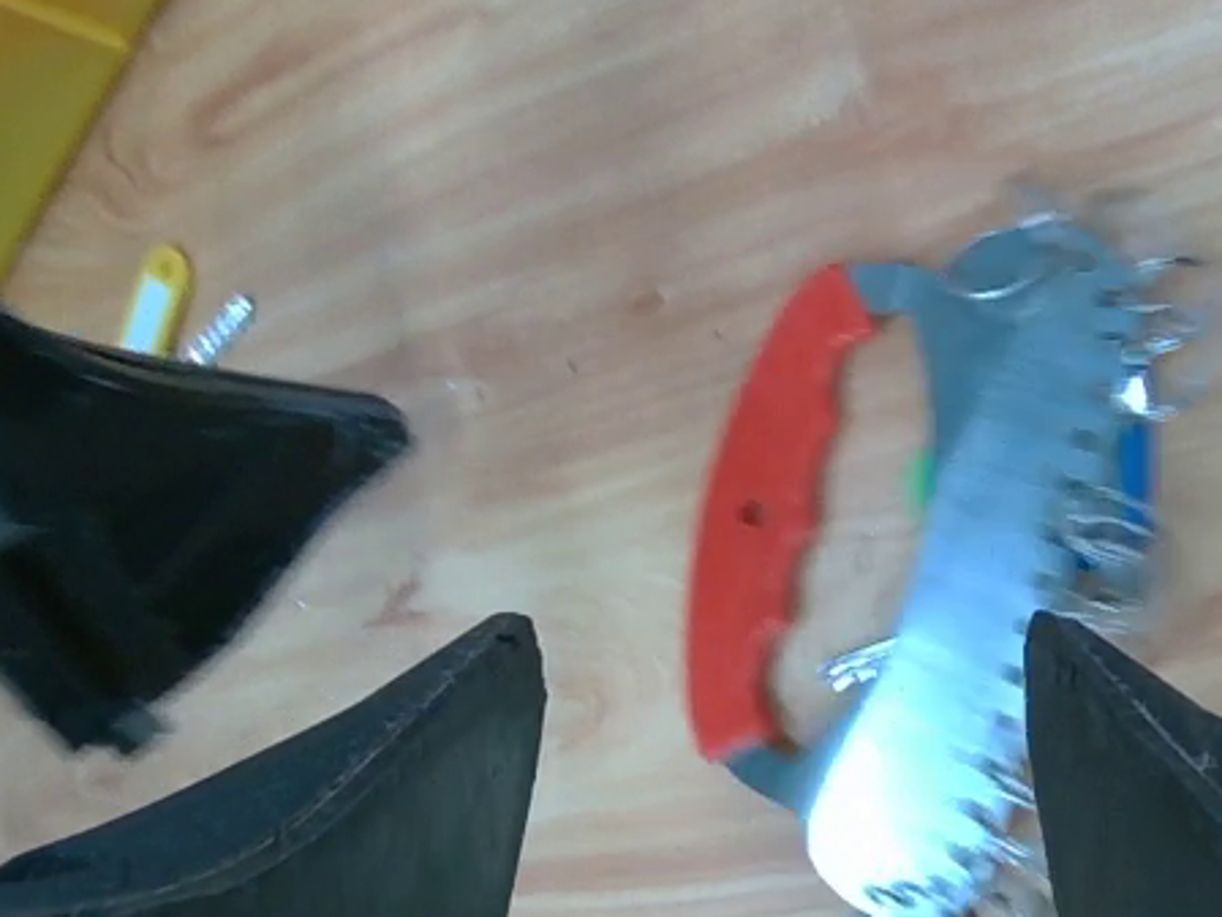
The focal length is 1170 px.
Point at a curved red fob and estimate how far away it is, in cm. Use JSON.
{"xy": [757, 515], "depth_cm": 27.3}
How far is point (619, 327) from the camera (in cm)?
29.2
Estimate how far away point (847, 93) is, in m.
0.266
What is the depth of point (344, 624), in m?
0.331
